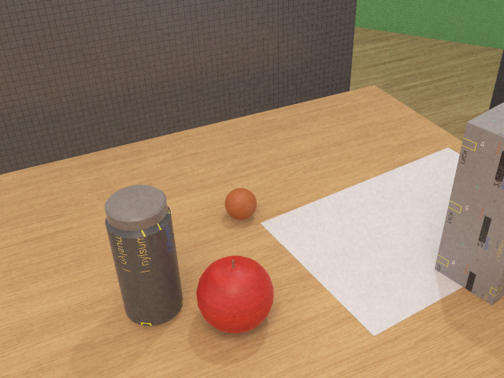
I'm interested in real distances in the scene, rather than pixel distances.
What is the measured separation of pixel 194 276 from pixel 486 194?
0.337 m

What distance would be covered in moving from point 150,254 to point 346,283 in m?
0.239

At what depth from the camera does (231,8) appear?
987mm

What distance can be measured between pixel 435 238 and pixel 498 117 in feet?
0.676

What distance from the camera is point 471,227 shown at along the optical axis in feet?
1.957

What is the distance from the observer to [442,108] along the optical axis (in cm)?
275.0

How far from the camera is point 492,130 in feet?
1.752

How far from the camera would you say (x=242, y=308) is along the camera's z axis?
1.808 feet

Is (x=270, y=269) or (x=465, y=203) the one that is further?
(x=270, y=269)

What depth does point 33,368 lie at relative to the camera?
56.4 cm

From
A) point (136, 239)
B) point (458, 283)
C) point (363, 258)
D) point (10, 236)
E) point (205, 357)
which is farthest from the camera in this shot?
point (10, 236)

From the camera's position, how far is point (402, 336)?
23.03 inches

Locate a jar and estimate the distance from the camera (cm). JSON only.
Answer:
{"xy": [144, 253], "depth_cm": 54.1}

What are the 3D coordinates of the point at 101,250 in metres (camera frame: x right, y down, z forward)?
(-0.191, 0.079, 0.710)

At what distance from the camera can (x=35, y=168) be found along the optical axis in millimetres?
873

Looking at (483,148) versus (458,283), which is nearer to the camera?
(483,148)

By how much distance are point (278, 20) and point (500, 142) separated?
0.606 m

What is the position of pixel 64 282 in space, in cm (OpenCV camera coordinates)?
(-22.3, 11.1, 66.5)
